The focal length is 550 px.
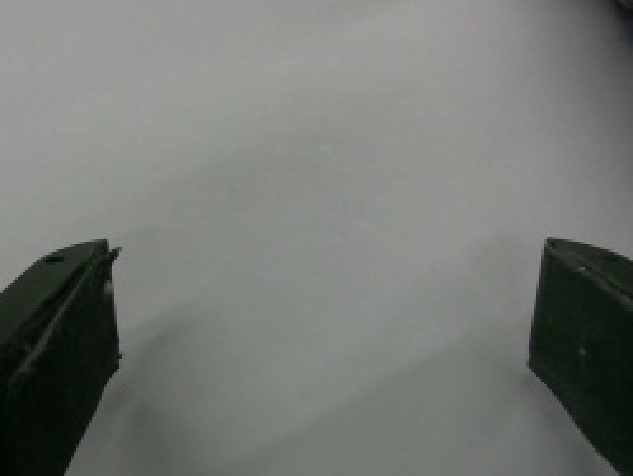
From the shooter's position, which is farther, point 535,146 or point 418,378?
point 535,146

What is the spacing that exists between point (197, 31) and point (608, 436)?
0.14 m

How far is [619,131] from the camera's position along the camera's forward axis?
0.14 meters

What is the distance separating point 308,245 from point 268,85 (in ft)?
0.16

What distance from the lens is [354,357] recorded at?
11.2 cm

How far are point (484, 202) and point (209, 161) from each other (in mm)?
66

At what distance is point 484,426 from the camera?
0.11 metres

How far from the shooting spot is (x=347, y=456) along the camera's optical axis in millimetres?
104

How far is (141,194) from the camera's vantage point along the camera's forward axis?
128mm

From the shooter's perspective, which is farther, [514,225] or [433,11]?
[433,11]

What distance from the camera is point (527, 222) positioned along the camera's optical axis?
0.420ft

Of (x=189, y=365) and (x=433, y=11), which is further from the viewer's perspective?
(x=433, y=11)

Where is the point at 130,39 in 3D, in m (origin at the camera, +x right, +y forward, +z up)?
(-0.053, 0.151, 0.056)

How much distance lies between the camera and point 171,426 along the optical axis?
105 millimetres

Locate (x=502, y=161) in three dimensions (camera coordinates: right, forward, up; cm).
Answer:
(4.4, 13.6, 1.8)

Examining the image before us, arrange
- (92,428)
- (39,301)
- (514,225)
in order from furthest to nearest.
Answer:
(514,225) → (92,428) → (39,301)

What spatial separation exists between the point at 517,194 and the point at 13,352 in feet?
0.36

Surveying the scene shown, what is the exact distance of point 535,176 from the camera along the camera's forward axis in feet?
0.44

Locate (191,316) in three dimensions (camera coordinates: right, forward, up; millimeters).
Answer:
(-26, 115, -17)

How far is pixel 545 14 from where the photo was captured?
160mm

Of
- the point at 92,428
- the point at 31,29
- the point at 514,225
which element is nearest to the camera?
the point at 92,428

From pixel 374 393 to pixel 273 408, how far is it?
0.02 meters

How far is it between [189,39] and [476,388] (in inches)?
4.56
